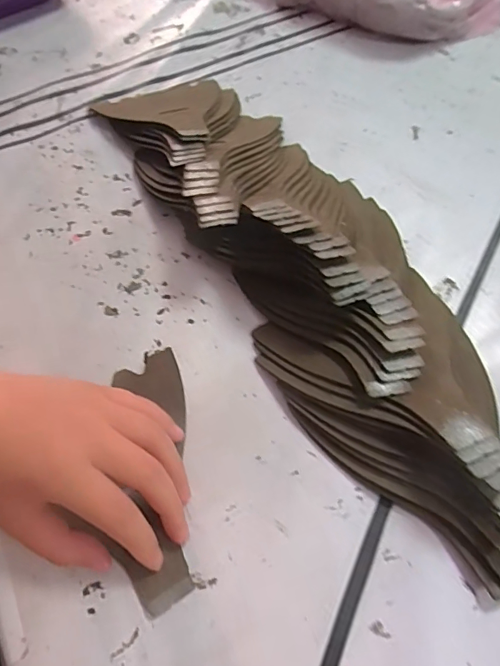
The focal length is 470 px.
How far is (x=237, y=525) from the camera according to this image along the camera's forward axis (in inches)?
11.56

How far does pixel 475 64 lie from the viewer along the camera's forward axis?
21.37 inches

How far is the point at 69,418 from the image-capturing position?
0.261 meters

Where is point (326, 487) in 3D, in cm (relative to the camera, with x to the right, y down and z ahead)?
(4.5, 9.2, 30.6)

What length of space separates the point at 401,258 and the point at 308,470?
0.184m

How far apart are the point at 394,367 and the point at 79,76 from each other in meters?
0.470

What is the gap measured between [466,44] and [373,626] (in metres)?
0.620

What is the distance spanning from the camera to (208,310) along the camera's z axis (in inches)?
14.20

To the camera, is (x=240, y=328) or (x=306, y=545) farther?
(x=240, y=328)

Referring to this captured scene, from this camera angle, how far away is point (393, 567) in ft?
0.953

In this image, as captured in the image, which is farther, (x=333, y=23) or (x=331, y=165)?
(x=333, y=23)

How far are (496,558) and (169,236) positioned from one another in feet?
1.000

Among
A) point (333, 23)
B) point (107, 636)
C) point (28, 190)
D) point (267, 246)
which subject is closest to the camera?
point (107, 636)

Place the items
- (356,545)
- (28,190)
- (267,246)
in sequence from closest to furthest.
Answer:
(356,545)
(267,246)
(28,190)

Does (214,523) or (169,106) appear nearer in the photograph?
(214,523)

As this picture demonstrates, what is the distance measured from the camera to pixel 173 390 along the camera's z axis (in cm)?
32.6

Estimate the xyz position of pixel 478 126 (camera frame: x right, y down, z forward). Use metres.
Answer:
(0.235, -0.216, 0.486)

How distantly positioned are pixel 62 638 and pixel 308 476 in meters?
0.162

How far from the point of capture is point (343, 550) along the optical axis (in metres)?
0.292

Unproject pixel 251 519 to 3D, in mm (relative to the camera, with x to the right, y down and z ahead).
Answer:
(-1, 109, 295)

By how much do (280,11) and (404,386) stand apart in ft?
1.791

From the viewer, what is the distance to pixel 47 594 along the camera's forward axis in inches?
10.60

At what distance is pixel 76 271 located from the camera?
0.369 meters
